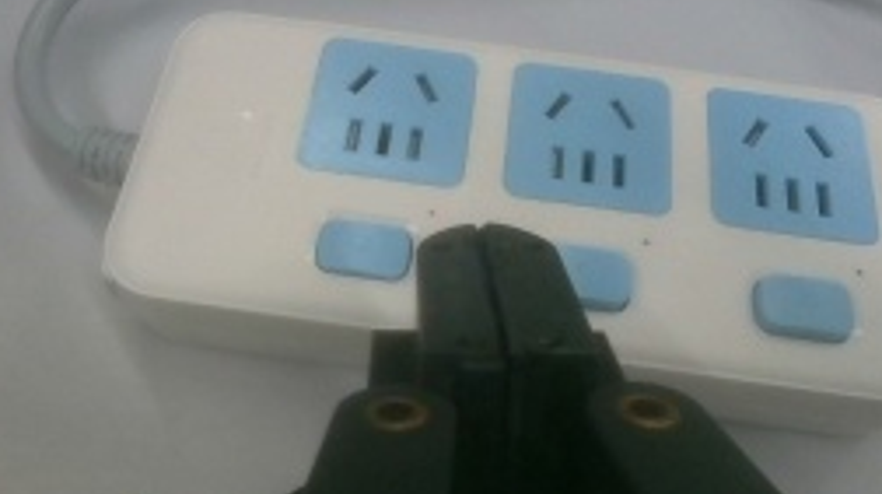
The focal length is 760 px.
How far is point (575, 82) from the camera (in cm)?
16.8
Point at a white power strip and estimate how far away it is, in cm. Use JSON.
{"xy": [729, 194], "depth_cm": 15.6}
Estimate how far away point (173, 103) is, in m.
0.162
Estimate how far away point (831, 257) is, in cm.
15.1
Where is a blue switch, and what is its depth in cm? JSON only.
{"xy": [803, 303], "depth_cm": 14.4}
